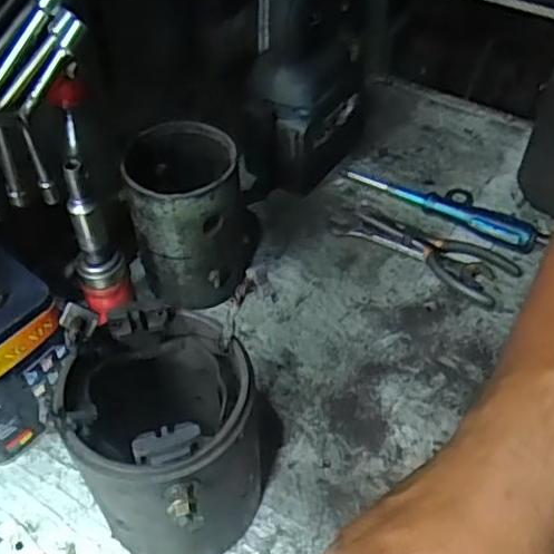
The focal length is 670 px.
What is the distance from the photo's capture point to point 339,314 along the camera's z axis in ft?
1.944

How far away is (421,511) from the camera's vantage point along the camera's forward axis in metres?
0.285

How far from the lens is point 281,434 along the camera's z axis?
1.689 ft

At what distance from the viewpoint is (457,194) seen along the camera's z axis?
703 millimetres

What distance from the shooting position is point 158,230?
517mm

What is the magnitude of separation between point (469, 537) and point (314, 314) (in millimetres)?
333

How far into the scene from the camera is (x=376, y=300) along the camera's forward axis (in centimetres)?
60.3

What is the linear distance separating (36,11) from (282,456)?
13.61 inches

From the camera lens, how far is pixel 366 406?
1.739 ft

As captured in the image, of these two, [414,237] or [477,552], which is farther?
[414,237]

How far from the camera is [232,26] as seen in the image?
31.78 inches

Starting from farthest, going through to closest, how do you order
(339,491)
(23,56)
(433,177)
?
(433,177) → (339,491) → (23,56)

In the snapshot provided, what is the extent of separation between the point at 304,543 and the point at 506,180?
0.446 meters

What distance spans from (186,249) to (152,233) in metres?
0.029

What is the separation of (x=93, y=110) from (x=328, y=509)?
0.349 metres

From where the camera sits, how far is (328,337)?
0.578 m

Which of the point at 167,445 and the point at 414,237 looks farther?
the point at 414,237

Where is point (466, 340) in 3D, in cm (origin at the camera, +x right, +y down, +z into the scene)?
(16.0, 5.4, 57.4)

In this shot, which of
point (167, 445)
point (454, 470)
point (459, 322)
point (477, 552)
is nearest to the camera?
point (477, 552)

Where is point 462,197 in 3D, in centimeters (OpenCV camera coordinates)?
(19.0, -8.1, 70.0)

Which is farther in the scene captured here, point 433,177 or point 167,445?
point 433,177

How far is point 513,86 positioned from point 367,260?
1331 mm

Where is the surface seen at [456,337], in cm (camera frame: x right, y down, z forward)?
(15.2, 5.1, 57.6)
